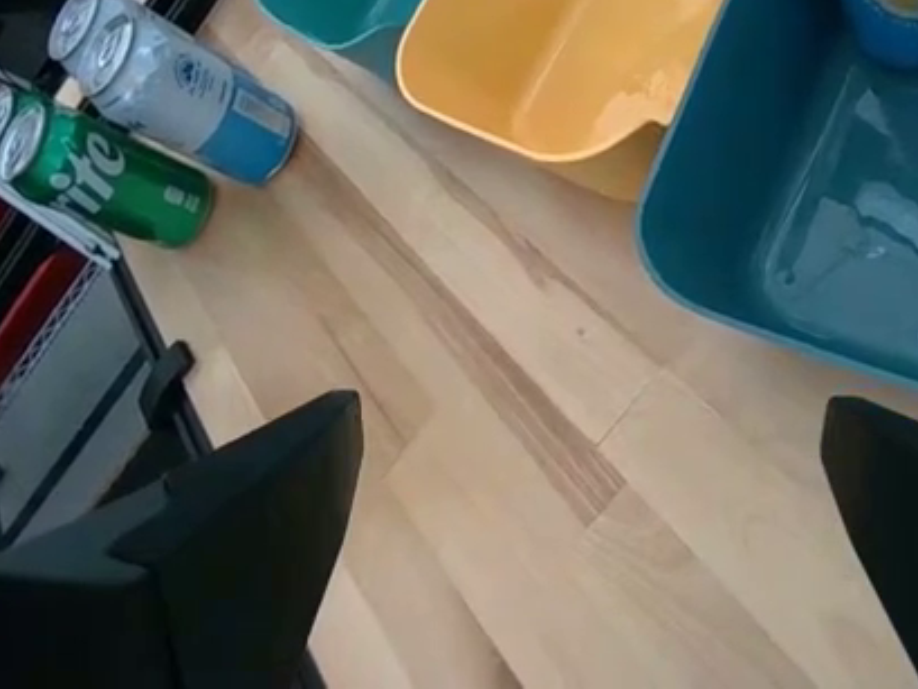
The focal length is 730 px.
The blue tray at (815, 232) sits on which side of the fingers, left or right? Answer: right
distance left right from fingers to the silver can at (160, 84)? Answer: left: 0.222 m
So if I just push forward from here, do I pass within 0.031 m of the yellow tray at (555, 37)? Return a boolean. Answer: false
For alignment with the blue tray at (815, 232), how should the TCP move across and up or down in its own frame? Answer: right: 0.104 m and down: 0.023 m
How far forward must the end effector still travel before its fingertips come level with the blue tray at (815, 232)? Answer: 0.181 m
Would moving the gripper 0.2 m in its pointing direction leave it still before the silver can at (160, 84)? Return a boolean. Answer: true
